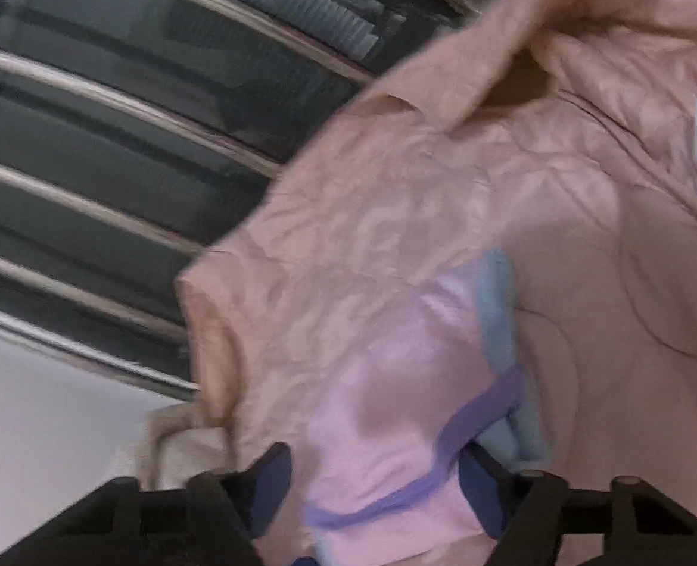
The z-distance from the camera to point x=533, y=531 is 6.1 cm.
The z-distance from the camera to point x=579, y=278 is 15.8 cm.
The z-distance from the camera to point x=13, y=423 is 56.0 cm.
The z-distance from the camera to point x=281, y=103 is 46.0 cm.
